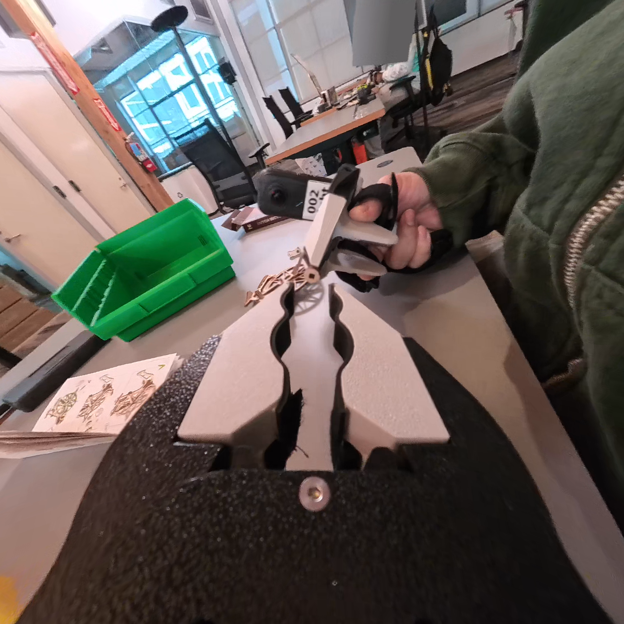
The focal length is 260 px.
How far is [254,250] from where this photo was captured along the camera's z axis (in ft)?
1.563

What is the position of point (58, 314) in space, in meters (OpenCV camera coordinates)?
(-3.168, 0.031, 3.278)

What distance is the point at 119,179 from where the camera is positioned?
4312 millimetres

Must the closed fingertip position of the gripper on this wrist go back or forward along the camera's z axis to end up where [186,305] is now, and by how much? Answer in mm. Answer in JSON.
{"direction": "forward", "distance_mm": 247}

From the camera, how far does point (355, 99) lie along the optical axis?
231.3 centimetres

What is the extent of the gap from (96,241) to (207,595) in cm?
504.2

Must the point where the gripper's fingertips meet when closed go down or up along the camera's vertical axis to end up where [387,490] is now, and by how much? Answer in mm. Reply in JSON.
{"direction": "down", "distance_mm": 49}

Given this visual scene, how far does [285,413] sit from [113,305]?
15.07 inches

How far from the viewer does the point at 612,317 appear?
0.090m

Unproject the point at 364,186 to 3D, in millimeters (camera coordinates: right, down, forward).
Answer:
(102, -245, 513)

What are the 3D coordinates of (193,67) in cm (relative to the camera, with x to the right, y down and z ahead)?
(-123.0, -255.0, 272.6)

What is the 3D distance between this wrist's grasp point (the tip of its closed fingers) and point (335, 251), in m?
0.070

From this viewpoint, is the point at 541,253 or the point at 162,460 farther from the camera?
the point at 541,253

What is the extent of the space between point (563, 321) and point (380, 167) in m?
0.520

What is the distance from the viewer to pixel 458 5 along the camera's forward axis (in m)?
3.868

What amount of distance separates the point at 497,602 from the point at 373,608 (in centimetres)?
1.8

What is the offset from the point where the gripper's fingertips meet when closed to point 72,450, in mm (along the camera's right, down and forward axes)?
(-232, 149, 101)

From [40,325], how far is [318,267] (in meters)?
4.364

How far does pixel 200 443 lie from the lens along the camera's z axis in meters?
0.062

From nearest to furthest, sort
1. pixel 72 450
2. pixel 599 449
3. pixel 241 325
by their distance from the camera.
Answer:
pixel 241 325
pixel 599 449
pixel 72 450

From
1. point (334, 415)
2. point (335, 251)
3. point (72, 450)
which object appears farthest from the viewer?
point (72, 450)

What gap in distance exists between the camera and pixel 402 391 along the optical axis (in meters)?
0.075

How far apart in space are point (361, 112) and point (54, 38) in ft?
10.380

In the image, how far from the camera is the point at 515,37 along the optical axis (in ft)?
12.807

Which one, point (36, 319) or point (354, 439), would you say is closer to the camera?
point (354, 439)

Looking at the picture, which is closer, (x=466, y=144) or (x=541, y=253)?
(x=541, y=253)

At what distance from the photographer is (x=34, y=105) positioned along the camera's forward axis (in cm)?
339.9
